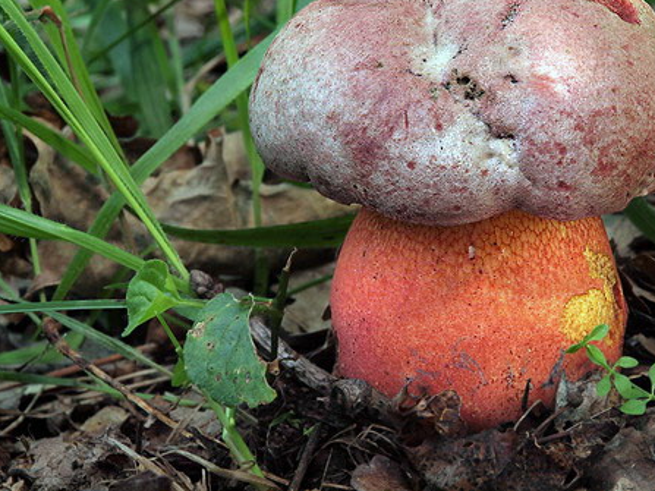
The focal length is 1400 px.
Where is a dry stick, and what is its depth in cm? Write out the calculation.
Pixel: (106, 377)
Endpoints: (41, 326), (195, 437)
Span in pixels = sqrt((195 - 41)^2 + (437 - 326)^2) = 190 px
True span: about 5.2 cm
Depth = focal length * true span / span in pixels = 1400 * 5.2 / 190 = 38.3 cm
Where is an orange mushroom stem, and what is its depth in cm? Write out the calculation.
Pixel: (475, 307)
Endpoints: (331, 312), (622, 301)
Span in pixels = sqrt((622 - 331)^2 + (312 - 301)^2) = 291 px
True span: about 7.9 cm
Depth = focal length * true span / span in pixels = 1400 * 7.9 / 291 = 38.0 cm
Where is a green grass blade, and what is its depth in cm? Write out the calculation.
Pixel: (173, 144)
Endpoints: (53, 296), (270, 35)
Span in pixels = sqrt((270 - 53)^2 + (296 - 35)^2) = 339 px
True span: about 10.5 cm
Depth = focal length * true span / span in pixels = 1400 * 10.5 / 339 = 43.4 cm
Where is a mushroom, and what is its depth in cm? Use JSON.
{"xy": [475, 164], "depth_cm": 34.5}
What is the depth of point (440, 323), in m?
0.376
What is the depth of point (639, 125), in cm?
35.1
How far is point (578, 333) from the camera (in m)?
0.382
